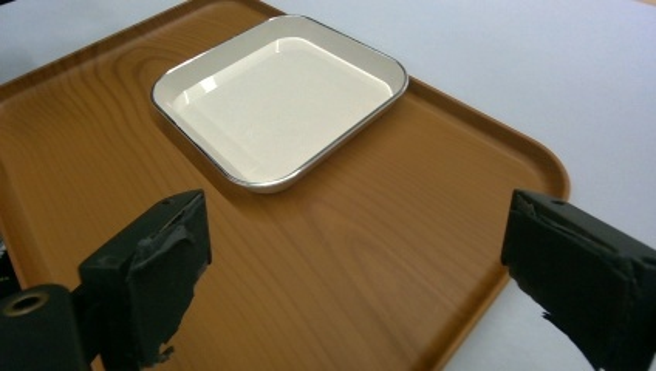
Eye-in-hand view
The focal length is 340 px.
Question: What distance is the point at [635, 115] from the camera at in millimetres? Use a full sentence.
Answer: The distance from the camera to the point at [635, 115] is 230 millimetres.

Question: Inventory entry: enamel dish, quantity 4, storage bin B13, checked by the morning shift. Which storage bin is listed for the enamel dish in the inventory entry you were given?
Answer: The enamel dish is listed in storage bin B13.

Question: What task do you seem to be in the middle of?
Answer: Possibly reaching for a dish

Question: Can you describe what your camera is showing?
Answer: A shallow cream-coloured dish with rounded corners and a dark rim sits on a brown wood-grain tray on a pale surface, with two black gripper fingers in the foreground.

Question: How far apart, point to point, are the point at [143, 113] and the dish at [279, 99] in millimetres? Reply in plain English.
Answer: Straight-line distance, the point at [143, 113] to the dish at [279, 99]: 109 millimetres.

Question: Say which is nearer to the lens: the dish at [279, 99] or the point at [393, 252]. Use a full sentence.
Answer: Of the two, the dish at [279, 99] and the point at [393, 252], the one nearest the camera is the point at [393, 252].

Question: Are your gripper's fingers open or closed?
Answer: They are open, with a wide gap between them.

